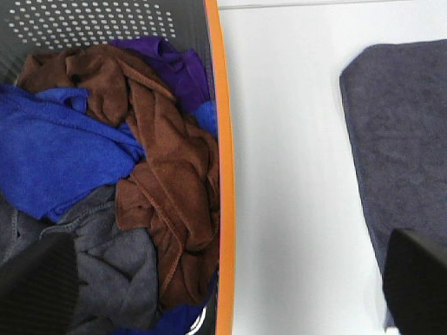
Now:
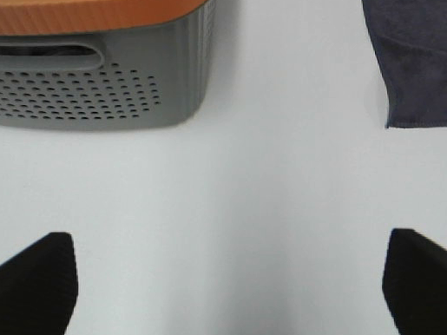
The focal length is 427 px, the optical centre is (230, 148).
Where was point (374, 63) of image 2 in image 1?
[372, 258]
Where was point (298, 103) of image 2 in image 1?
[304, 309]
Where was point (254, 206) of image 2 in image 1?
out of view
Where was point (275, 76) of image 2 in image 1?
[282, 280]
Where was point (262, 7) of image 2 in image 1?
[265, 202]
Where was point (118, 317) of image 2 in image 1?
out of view
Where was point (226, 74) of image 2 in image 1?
[237, 281]
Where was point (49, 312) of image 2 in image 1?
on the gripper
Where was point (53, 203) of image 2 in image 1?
out of view
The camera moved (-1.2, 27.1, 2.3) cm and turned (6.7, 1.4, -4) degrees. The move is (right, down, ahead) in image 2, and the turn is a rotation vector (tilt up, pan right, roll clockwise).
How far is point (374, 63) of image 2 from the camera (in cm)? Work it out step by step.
Match in image 1: (372, 258)
Lens distortion: small
Corrected for the turn = (372, 258) rotated by (-6.7, -1.4, 4) degrees = (356, 322)
Disparity in y = 322 - 63 = 259 px
Pixels from centre = 322 - 148 = 174 px
Depth = (focal length * move down - pixels from centre * move ahead) / disparity = (427 * 27.1 - 174 * 2.3) / 259 = (11571.7 - 400.2) / 259 = 11171.5 / 259 = 43.1 cm
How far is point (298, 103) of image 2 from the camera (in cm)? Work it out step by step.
Match in image 1: (304, 309)
Lens distortion: small
Corrected for the turn = (304, 309) rotated by (-6.7, -1.4, 4) degrees = (283, 373)
Disparity in y = 373 - 103 = 270 px
Pixels from centre = 373 - 148 = 225 px
Depth = (focal length * move down - pixels from centre * move ahead) / disparity = (427 * 27.1 - 225 * 2.3) / 270 = (11571.7 - 517.5) / 270 = 11054.2 / 270 = 40.9 cm
